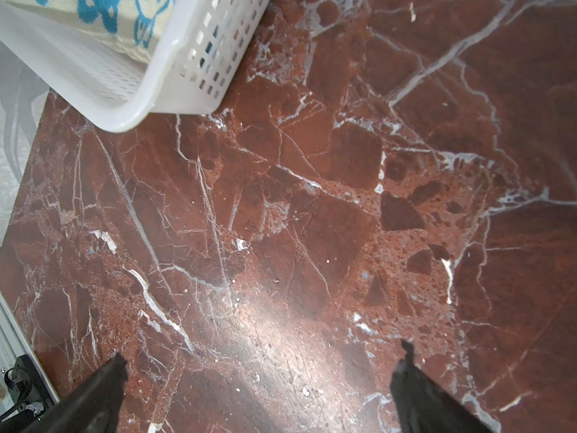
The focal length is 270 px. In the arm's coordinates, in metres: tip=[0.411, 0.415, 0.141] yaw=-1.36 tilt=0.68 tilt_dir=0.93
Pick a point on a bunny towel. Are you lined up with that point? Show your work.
Bunny towel: pixel (120, 11)
Going straight down, the gripper lands at: (328, 291)
Offset right in the picture ≈ -0.183 m
Offset up in the picture ≈ 0.242 m
Picture right, in the arm's axes = (cos(yaw), sin(yaw)) = (cos(-1.36), sin(-1.36)) = (0.209, -0.978)
Picture up, in the arm's axes = (-sin(yaw), cos(yaw)) = (0.978, 0.209)
Move = offset right × picture right + offset up × picture up = -0.183 × (0.209, -0.978) + 0.242 × (0.978, 0.209) = (0.198, 0.230) m
Target = tip + move = (0.411, 0.415) + (0.198, 0.230) = (0.609, 0.645) m
Distance to move = √(0.198² + 0.230²) = 0.303 m
Lined up (within 0.02 m)? 0.303 ≥ 0.02, so no
